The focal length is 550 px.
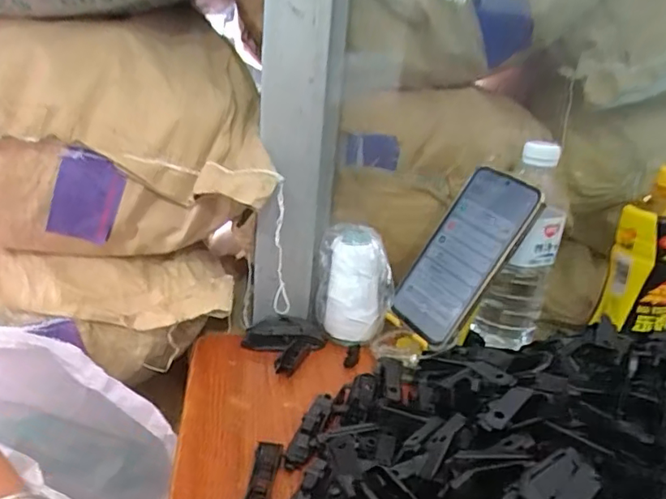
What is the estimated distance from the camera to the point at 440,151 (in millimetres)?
609

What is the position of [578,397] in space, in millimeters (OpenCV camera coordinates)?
(140, 85, 317)

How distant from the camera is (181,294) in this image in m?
0.542

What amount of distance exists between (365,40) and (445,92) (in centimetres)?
12.3

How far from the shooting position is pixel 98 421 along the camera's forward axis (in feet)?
1.735

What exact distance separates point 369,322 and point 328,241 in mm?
90

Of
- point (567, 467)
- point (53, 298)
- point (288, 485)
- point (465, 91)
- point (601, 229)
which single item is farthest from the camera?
point (601, 229)

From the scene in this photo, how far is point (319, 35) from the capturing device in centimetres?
51.7

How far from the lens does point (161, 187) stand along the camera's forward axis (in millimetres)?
495

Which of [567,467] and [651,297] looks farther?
[651,297]

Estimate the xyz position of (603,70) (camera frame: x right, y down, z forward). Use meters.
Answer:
(0.299, -0.198, 0.616)

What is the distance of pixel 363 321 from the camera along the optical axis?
0.542 m

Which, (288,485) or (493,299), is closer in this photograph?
(288,485)

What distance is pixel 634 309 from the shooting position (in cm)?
55.5

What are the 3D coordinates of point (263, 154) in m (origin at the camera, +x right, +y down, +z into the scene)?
(-0.065, -0.088, 0.505)

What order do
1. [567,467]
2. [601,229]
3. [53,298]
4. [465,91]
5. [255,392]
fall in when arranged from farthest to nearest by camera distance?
[601,229], [465,91], [53,298], [255,392], [567,467]

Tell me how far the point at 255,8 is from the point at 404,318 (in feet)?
1.115

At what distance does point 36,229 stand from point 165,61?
0.197 metres

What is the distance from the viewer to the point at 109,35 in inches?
19.17

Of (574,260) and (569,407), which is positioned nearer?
(569,407)

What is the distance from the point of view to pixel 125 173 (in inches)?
18.76

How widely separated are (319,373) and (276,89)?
27.1 centimetres

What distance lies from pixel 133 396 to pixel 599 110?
1.885ft
